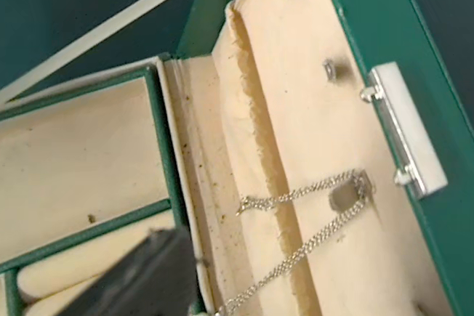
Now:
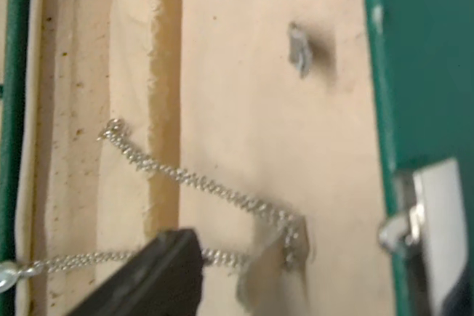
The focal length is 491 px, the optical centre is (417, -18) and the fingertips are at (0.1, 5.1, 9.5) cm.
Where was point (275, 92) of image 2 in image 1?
[328, 109]
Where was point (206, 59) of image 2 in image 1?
[287, 120]
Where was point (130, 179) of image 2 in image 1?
[264, 223]
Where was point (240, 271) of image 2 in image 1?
[345, 233]
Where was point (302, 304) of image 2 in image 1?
[377, 224]
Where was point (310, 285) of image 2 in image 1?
[378, 209]
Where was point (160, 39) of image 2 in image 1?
[257, 123]
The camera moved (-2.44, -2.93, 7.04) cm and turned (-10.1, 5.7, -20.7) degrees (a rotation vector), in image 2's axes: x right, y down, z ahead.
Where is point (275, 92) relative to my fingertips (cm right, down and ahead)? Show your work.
Match in image 1: (328, 109)
Lens distortion: small
With the camera's turn undone = (328, 109) rotated by (10.1, -5.7, 20.7) degrees = (256, -24)
Shift in y = -24 − 92 = -116 px
Pixels from centre = -24 − (-18) = -6 px
Depth = (focal length × move down − pixels from centre × move ahead) / shift = (491 × (-2.93) − (-6) × 7.04) / (-116) = (-1438.63 − (-42.24)) / (-116) = -1396.39 / (-116) = 12.0 cm
Right of the camera ≈ -3.5 cm
Down from the camera ≈ 2.5 cm
From the fingertips = (right, down, depth) − fingertips = (-3.5, 2.5, 12.0) − (0.1, 5.1, 9.5) = (-3.6, -2.6, 2.5) cm
Is that point where the fingertips would close? no
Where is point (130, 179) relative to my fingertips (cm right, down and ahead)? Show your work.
Match in image 1: (264, 223)
Lens distortion: small
With the camera's turn undone = (264, 223) rotated by (10.1, -5.7, 20.7) degrees = (160, 57)
Shift in y = 57 − 179 = -122 px
Pixels from centre = 57 − (-18) = 75 px
Depth = (focal length × move down − pixels from centre × move ahead) / shift = (491 × (-2.93) − 75 × 7.04) / (-122) = (-1438.63 − 528) / (-122) = -1966.63 / (-122) = 16.1 cm
Right of the camera ≈ -9.5 cm
Down from the camera ≈ 6.1 cm
From the fingertips = (right, down, depth) − fingertips = (-9.5, 6.1, 16.1) − (0.1, 5.1, 9.5) = (-9.6, 1.0, 6.6) cm
Is that point where the fingertips would close? no
